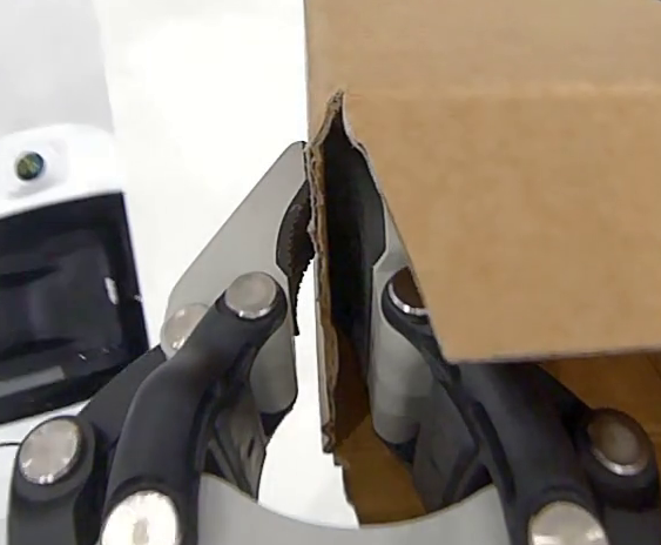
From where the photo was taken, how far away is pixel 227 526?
6.7 cm

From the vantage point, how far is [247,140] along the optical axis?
1.478 feet

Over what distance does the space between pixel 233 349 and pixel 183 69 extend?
1.410 ft

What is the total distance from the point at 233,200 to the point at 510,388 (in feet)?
1.317

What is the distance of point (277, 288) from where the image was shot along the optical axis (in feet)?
0.302

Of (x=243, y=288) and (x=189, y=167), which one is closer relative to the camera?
(x=243, y=288)

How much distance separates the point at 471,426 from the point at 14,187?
3.112 feet

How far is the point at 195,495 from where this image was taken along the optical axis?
69 mm

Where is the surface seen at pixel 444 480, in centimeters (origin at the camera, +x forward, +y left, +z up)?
(8.6, -1.6, -2.9)

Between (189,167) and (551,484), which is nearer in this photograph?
(551,484)

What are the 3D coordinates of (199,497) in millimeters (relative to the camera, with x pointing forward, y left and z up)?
(69, 15, -25)

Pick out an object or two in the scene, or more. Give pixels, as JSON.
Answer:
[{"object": "carton", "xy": [639, 193]}]

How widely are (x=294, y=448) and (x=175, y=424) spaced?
39.3 centimetres

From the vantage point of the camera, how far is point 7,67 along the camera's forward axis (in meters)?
1.227

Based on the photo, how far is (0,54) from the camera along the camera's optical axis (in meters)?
1.229

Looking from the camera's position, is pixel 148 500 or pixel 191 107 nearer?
pixel 148 500

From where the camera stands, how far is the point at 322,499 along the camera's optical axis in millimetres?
449

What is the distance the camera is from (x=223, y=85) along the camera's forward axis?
452 millimetres
